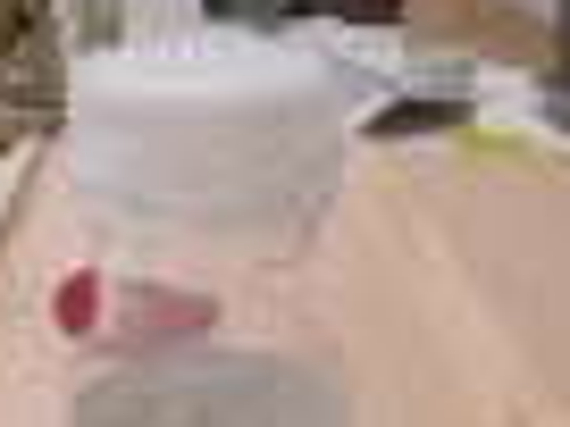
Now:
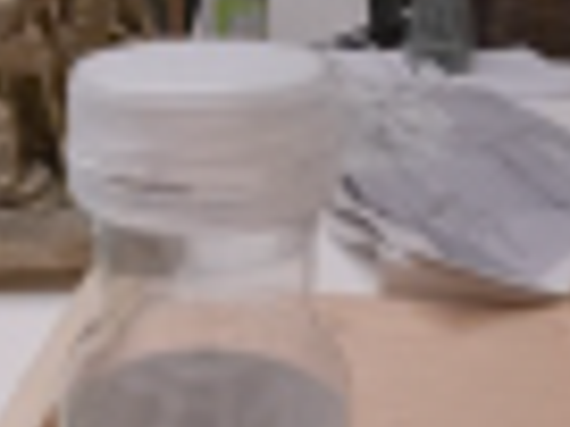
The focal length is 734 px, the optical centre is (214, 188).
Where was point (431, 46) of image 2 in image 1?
[249, 15]
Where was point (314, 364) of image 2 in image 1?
moved
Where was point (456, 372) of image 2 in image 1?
hidden
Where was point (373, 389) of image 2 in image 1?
hidden
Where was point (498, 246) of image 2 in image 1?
hidden
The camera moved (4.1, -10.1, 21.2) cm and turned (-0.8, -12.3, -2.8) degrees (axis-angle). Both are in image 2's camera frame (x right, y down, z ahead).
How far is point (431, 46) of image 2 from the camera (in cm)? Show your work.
Match in image 1: (249, 15)
Lens distortion: too large to triangulate
Depth ≈ 84.4 cm
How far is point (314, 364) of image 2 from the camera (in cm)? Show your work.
Match in image 1: it moved, so can't triangulate
Depth ≈ 10.8 cm
